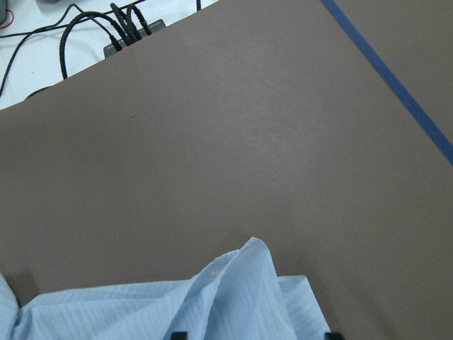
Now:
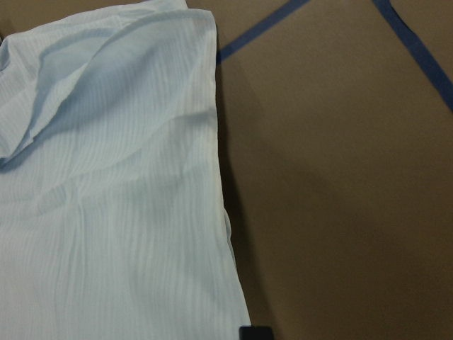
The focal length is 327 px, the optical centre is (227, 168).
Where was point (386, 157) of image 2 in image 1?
out of view
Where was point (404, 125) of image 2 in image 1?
out of view
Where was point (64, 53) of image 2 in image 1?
out of view
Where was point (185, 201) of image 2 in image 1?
out of view
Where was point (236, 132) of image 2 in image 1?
out of view
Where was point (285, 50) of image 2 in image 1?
out of view
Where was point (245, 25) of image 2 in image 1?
out of view
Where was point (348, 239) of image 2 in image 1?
out of view
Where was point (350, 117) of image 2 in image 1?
out of view
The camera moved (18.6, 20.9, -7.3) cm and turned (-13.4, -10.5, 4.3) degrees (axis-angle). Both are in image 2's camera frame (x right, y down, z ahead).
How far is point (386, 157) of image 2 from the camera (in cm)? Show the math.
Match in image 1: out of view, so can't triangulate
Estimated depth ~ 21.6 cm
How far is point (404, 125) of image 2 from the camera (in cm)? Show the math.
Match in image 1: out of view, so can't triangulate
Estimated depth ~ 21.5 cm
